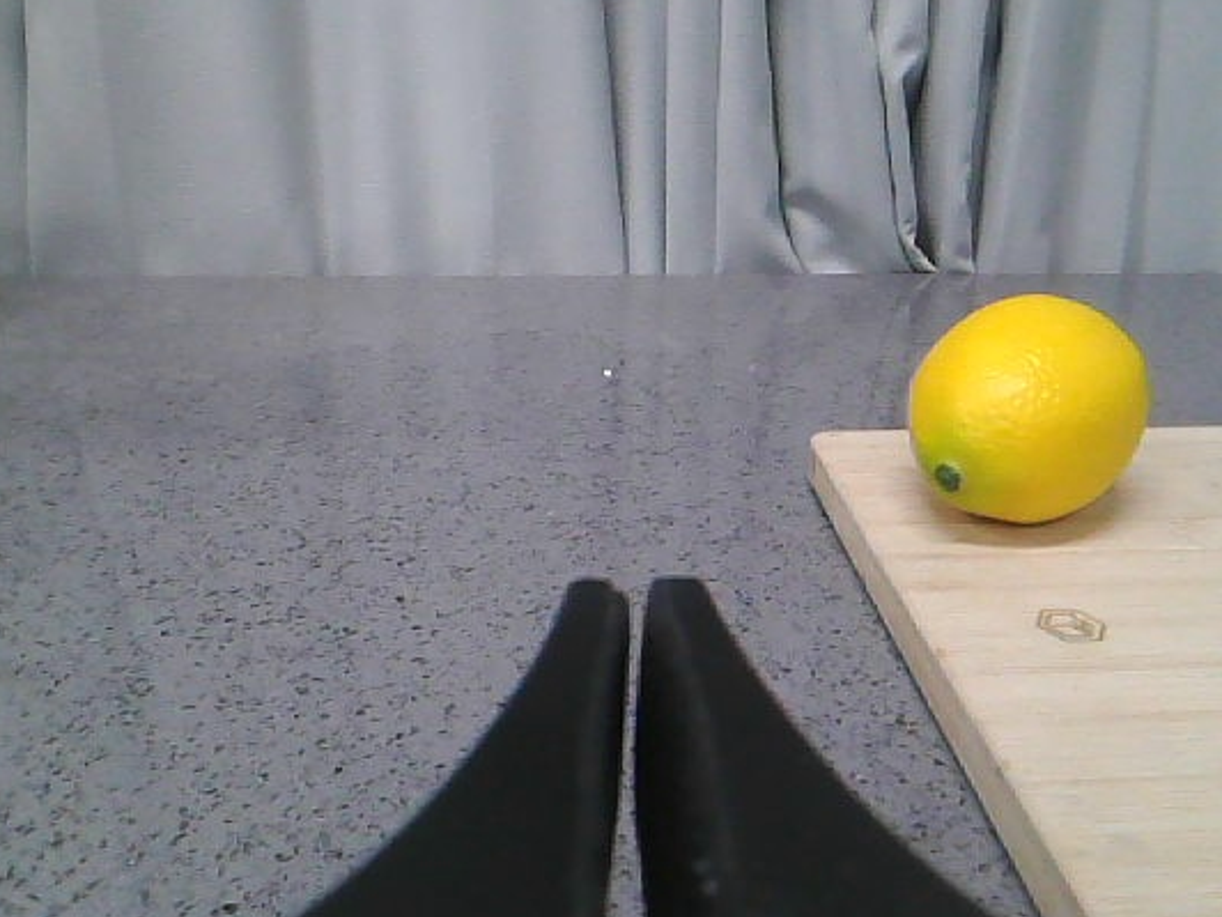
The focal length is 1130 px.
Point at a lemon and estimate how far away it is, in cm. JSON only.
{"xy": [1032, 396], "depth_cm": 32.9}
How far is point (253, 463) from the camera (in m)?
0.444
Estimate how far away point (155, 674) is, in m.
0.308
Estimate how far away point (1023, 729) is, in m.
0.259
